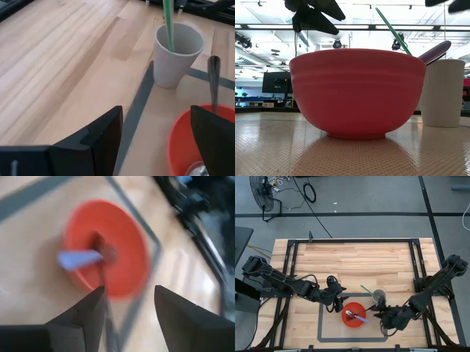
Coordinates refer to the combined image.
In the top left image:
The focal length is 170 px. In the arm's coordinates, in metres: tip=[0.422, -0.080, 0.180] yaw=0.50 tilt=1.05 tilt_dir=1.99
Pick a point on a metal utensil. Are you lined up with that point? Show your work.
Metal utensil: at (213, 80)
Where the gripper would land if lowered vertically: (134, 174)
Error right in the image ≈ 0.106 m
Error up in the image ≈ 0.109 m
Image right, in the arm's axes = (cos(yaw), sin(yaw)) = (cos(0.50), sin(0.50)) = (0.878, 0.479)
Image up, in the arm's axes = (-sin(yaw), cos(yaw)) = (-0.479, 0.878)
Move = error right × image right + error up × image up = 0.106 × (0.878, 0.479) + 0.109 × (-0.479, 0.878) = (0.041, 0.146) m
Goal = tip + move = (0.422, -0.080) + (0.041, 0.146) = (0.463, 0.066) m
Length of the move = √(0.041² + 0.146²) = 0.152 m
Lined up (within 0.02 m)? 0.152 ≥ 0.02, so no
